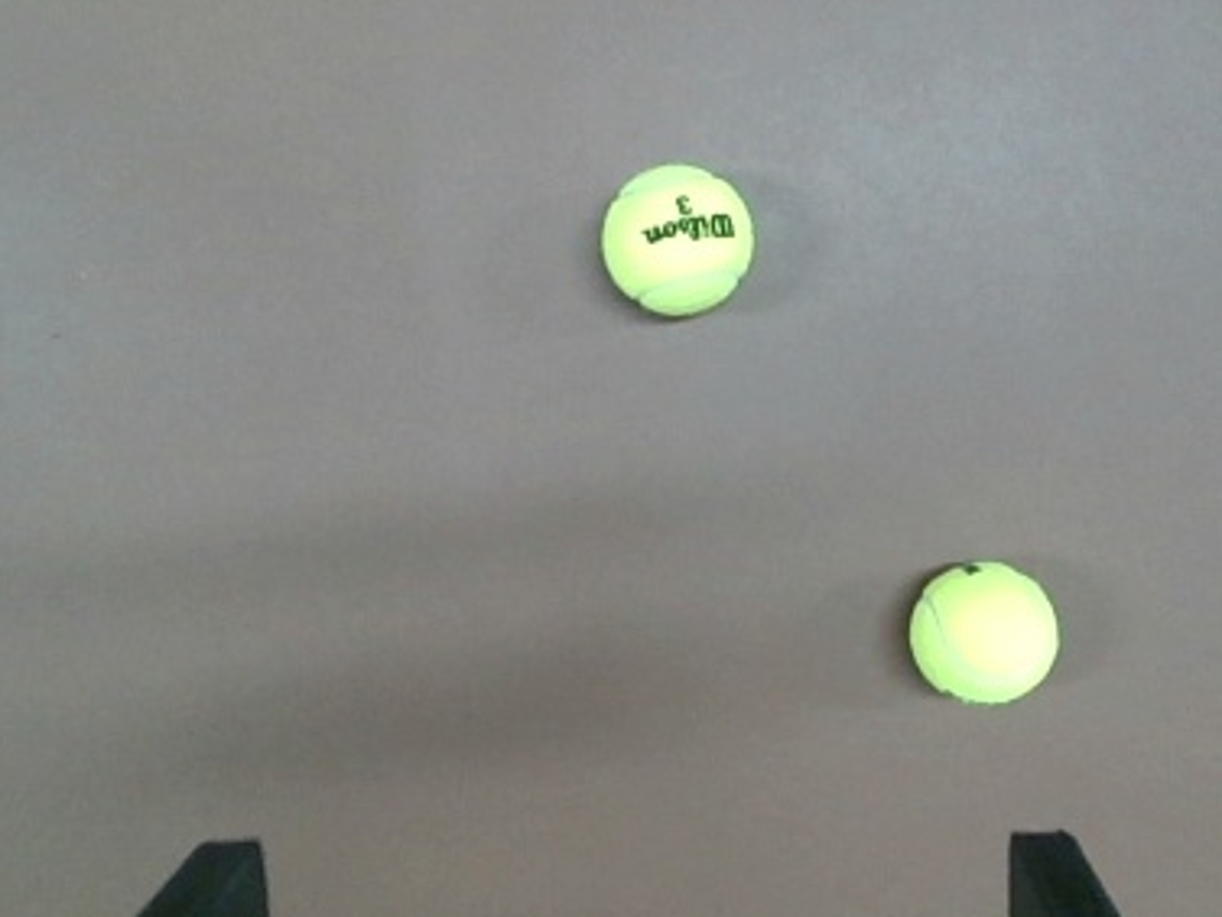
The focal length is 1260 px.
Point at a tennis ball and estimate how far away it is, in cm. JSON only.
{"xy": [674, 239], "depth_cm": 55.1}
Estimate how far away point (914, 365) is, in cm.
62.0
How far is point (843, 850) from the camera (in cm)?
64.0
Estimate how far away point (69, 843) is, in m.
0.635
